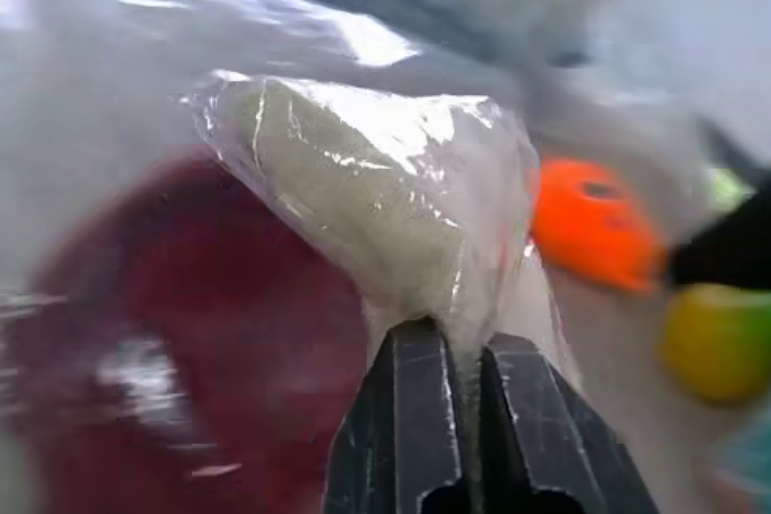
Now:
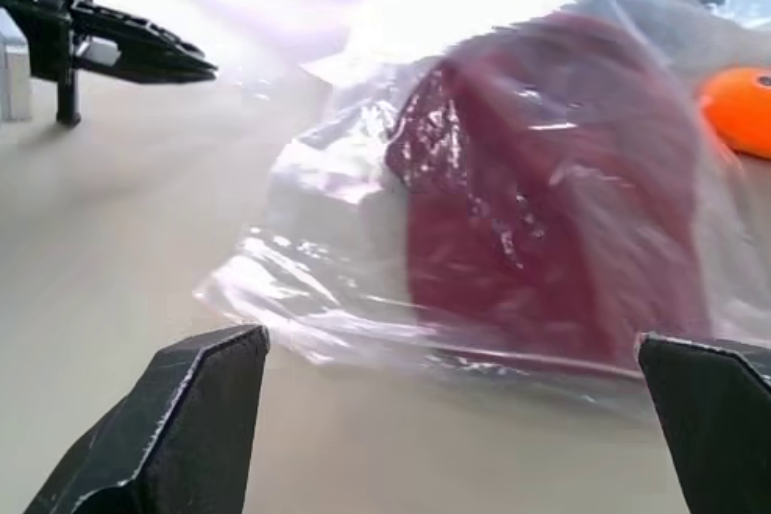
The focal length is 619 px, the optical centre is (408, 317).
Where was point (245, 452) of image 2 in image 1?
on the gripper
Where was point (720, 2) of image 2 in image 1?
[580, 66]
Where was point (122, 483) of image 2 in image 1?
on the gripper
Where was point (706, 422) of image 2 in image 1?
on the gripper
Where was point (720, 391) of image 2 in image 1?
on the gripper
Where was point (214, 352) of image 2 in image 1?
on the gripper
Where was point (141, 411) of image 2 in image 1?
on the gripper
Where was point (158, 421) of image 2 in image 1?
on the gripper
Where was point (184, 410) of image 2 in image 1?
on the gripper
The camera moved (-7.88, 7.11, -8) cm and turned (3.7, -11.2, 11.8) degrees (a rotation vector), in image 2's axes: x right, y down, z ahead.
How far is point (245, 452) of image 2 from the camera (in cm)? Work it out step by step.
Same point in image 1: it moves with the camera, so can't triangulate
Estimated depth ≈ 8.8 cm
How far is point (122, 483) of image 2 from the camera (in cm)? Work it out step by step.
Same point in image 1: it moves with the camera, so can't triangulate
Estimated depth ≈ 5.6 cm
